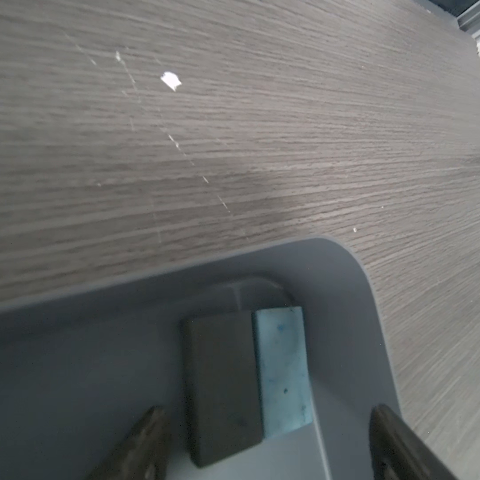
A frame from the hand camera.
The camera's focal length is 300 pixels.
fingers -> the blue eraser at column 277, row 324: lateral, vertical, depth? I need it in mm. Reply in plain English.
It needs 6 millimetres right, 14 millimetres up and 29 millimetres forward.
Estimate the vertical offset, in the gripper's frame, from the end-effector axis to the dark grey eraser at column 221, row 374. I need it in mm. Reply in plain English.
Roughly 10 millimetres up.
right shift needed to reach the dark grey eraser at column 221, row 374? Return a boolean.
False
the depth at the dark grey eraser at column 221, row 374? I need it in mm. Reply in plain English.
Estimated at 100 millimetres.
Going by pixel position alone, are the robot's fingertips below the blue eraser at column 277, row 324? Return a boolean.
True.
